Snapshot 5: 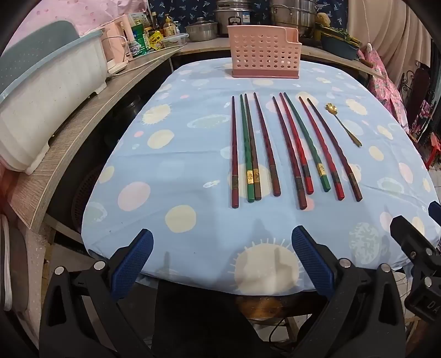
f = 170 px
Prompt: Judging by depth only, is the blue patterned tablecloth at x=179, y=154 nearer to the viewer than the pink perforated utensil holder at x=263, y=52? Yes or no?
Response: Yes.

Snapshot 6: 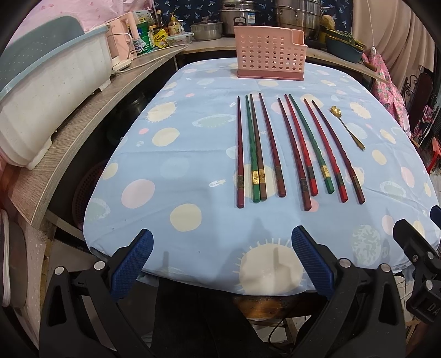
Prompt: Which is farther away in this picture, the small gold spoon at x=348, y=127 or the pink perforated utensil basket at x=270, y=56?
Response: The pink perforated utensil basket.

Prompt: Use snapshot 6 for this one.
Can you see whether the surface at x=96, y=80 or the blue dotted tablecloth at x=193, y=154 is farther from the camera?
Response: The surface at x=96, y=80.

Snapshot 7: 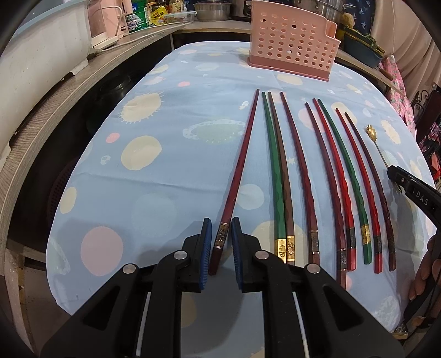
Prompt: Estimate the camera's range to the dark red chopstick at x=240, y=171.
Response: Around 153 mm.

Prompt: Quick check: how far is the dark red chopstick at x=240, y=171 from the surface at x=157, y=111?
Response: Around 139 mm.

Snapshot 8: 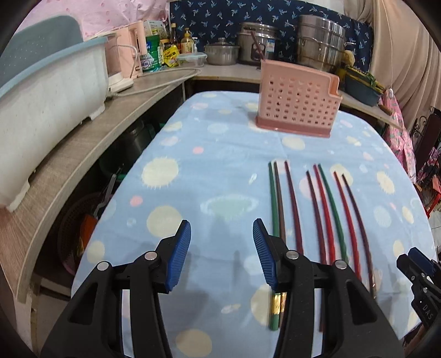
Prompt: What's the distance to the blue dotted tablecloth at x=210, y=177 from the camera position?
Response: Around 253 mm.

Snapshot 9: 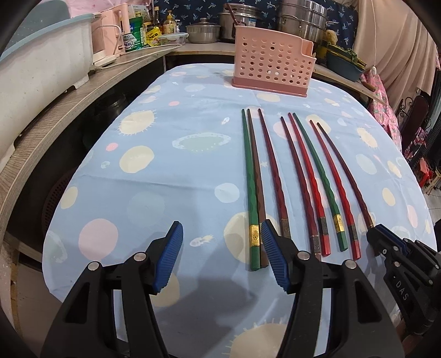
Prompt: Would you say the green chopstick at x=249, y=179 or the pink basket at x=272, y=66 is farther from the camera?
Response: The pink basket.

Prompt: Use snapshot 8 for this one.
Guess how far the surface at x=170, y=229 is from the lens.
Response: Around 194 mm.

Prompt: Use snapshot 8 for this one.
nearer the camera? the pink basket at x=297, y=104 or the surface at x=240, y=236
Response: The surface at x=240, y=236.

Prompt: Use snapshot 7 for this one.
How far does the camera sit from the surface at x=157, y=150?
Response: Around 166 mm.

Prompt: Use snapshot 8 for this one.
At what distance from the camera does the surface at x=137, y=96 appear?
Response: Around 352 mm.

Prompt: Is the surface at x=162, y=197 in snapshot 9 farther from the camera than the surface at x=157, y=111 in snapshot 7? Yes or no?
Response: No.

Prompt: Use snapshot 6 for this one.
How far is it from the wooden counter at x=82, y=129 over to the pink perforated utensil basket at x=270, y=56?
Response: Around 439 mm.

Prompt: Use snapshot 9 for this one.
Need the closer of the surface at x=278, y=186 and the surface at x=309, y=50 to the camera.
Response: The surface at x=278, y=186.

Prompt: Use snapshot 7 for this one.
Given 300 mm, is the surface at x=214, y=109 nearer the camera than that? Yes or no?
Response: Yes.

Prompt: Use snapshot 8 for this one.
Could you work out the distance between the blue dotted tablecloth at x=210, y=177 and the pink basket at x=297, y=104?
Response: Around 231 mm.

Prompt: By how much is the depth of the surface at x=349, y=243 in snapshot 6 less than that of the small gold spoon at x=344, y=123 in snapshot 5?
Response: 112 mm.

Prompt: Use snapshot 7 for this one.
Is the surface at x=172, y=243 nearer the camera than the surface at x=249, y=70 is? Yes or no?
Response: Yes.

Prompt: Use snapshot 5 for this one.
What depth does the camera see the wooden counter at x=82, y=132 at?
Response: Around 216 mm.

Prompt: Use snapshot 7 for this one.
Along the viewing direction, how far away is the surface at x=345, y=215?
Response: Around 127 mm.

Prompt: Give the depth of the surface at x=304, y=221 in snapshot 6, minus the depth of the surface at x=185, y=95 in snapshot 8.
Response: -512 mm.

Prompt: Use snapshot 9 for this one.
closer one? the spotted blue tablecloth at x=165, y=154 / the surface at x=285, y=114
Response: The spotted blue tablecloth at x=165, y=154.

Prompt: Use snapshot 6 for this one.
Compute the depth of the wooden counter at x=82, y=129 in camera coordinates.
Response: Around 212 mm.

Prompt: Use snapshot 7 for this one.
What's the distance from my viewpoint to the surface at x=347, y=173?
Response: Around 153 mm.

